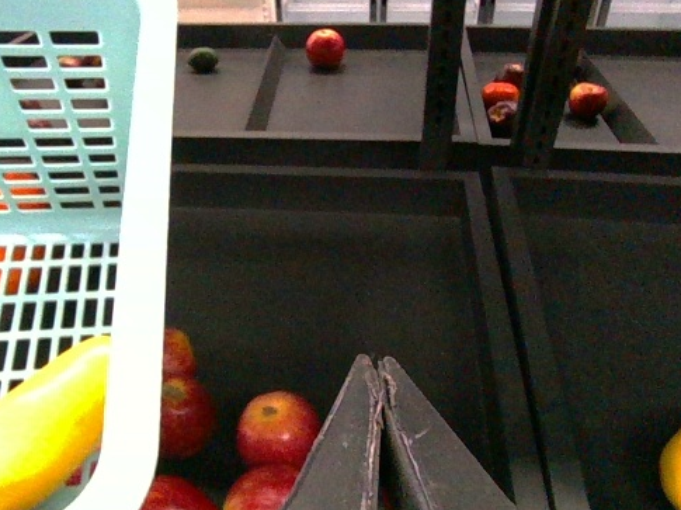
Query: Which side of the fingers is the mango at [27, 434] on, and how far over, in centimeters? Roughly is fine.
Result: left: 16 cm
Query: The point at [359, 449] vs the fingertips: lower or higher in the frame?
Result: lower
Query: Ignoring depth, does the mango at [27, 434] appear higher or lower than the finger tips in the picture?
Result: lower
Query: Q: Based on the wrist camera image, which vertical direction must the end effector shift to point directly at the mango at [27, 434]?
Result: down
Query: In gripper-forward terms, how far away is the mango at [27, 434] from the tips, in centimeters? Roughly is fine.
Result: about 12 cm
